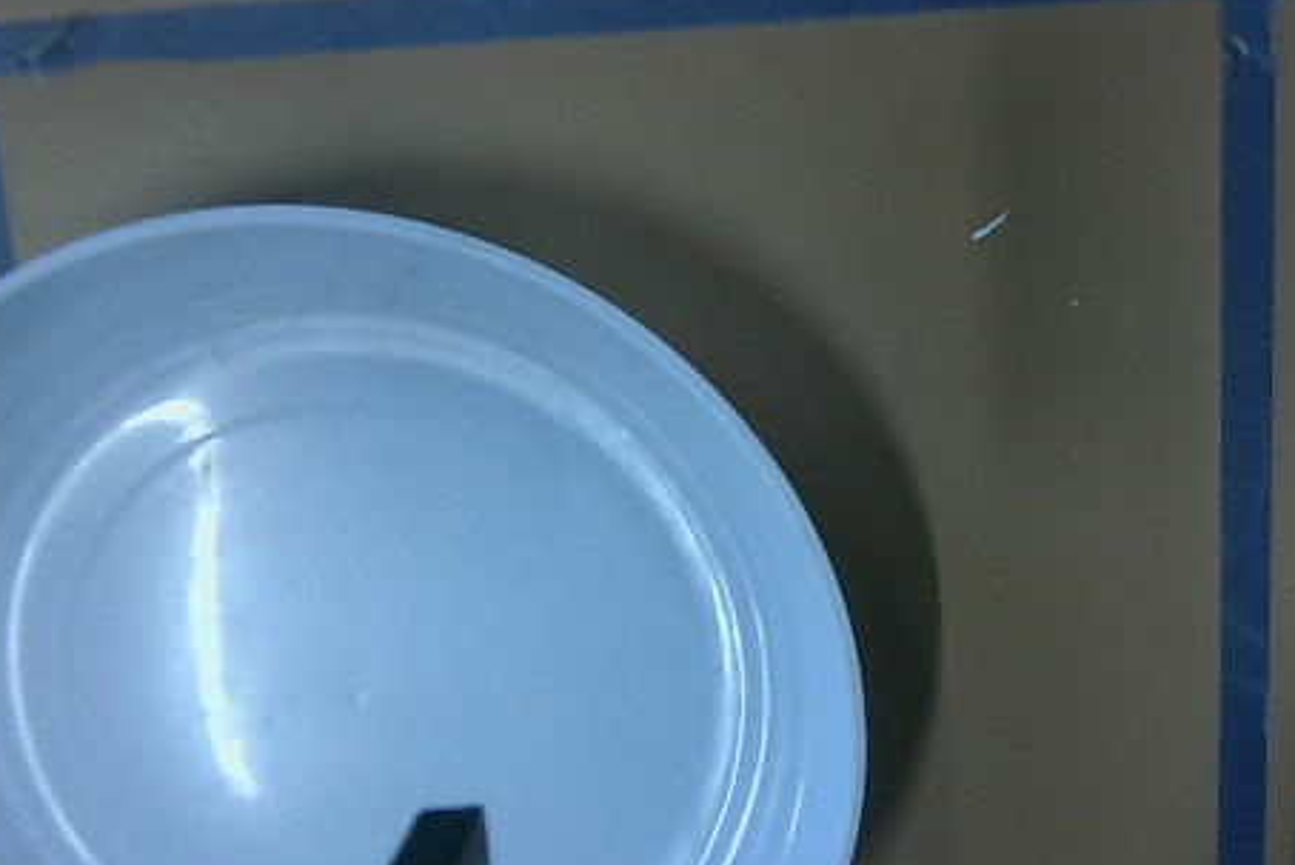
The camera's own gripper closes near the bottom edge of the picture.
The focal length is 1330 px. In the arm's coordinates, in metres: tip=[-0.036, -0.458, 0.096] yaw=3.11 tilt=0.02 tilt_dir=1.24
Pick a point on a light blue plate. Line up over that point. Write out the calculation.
Light blue plate: pixel (298, 529)
Where the gripper would land: (851, 572)
Gap right in the image ≈ -0.107 m
Gap up in the image ≈ 0.013 m
Image right, in the arm's axes = (cos(yaw), sin(yaw)) = (cos(3.11), sin(3.11)) = (-1.000, 0.032)
Image up, in the arm's axes = (-sin(yaw), cos(yaw)) = (-0.032, -1.000)
Move = gap right * image right + gap up * image up = -0.107 * (-1.000, 0.032) + 0.013 * (-0.032, -1.000) = (0.107, -0.016) m
New position = tip + move = (-0.036, -0.458) + (0.107, -0.016) = (0.071, -0.474) m
Distance to move = sqrt(0.107^2 + (-0.016)^2) = 0.108 m
Lined up before moving (within 0.02 m)? 0.108 >= 0.02, so no
